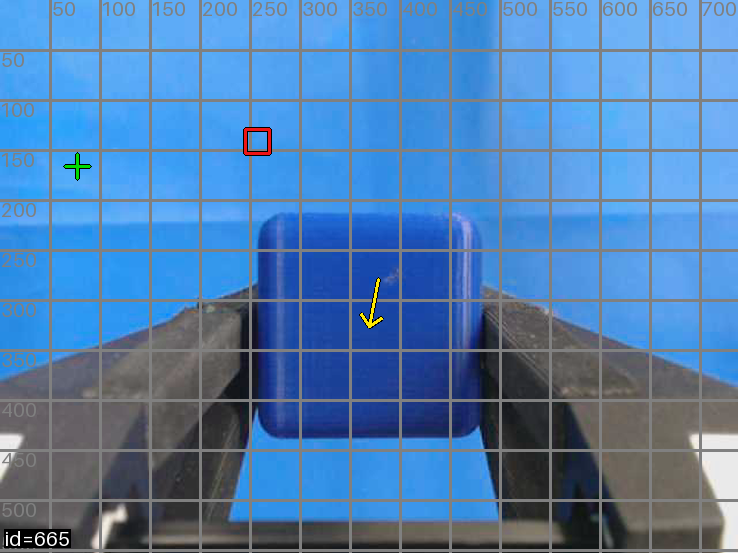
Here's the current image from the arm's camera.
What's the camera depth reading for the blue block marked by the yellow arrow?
approximately 135 millimeters
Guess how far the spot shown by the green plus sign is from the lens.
approximately 383 millimeters
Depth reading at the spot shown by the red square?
approximately 390 millimeters
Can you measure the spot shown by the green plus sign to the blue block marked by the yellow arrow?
approximately 296 millimeters
